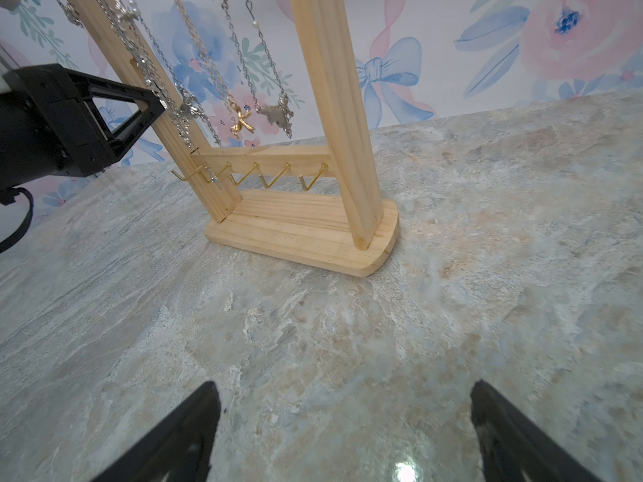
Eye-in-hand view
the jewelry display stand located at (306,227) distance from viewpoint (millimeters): 301
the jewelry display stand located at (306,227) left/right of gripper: left
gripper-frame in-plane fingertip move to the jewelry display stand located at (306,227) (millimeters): left: 51, then down: 34
